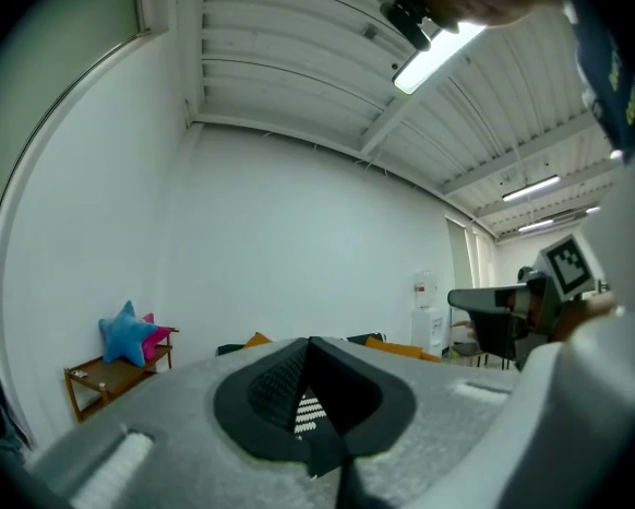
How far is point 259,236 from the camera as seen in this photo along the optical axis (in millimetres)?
1377

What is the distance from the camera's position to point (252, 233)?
1361mm

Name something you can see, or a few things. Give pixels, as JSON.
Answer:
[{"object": "sofa", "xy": [381, 346]}]

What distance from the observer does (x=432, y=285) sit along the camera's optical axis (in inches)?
69.88

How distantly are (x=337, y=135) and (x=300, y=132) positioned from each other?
1.508ft

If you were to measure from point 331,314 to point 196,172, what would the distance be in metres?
1.864

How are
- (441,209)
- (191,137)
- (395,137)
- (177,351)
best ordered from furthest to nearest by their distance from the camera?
(441,209) > (395,137) > (191,137) > (177,351)

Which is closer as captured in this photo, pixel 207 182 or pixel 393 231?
pixel 207 182

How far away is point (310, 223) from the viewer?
1.598m

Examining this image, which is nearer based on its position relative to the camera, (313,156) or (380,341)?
(380,341)

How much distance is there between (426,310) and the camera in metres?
1.733

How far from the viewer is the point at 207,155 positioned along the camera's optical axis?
1320mm

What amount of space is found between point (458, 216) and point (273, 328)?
4238 mm

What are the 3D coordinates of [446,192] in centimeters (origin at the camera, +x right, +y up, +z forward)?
(235.1, 113.3, 250.1)

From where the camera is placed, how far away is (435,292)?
177.5cm

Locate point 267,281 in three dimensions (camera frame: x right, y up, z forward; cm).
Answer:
(-41.6, -22.4, 132.9)

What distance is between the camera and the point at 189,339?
3.205 feet

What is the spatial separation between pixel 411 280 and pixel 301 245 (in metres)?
1.528
